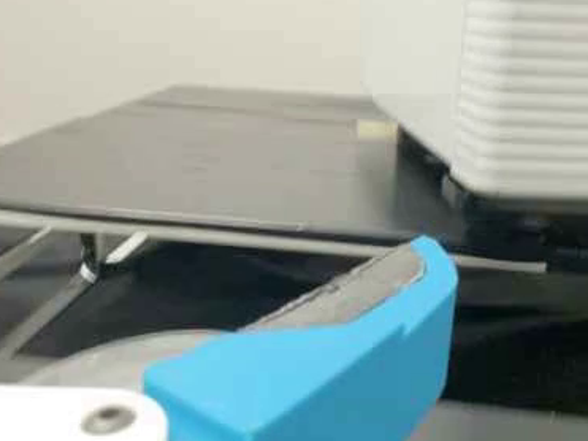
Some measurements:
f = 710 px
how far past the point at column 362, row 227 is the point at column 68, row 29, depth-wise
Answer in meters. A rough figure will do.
Seen from the camera, the point at column 68, row 29 lies further off than the point at column 362, row 227 by about 0.75m.
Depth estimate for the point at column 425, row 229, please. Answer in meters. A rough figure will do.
The depth of the point at column 425, row 229 is 0.42m.
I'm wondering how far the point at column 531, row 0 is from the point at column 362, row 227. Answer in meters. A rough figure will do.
The point at column 531, row 0 lies at a distance from the point at column 362, row 227 of about 0.17m.
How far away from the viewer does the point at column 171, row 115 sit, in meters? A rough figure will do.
The estimated depth of the point at column 171, row 115 from the camera is 0.80m.
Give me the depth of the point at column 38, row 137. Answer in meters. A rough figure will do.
The distance between the camera and the point at column 38, row 137 comes out to 0.63m.
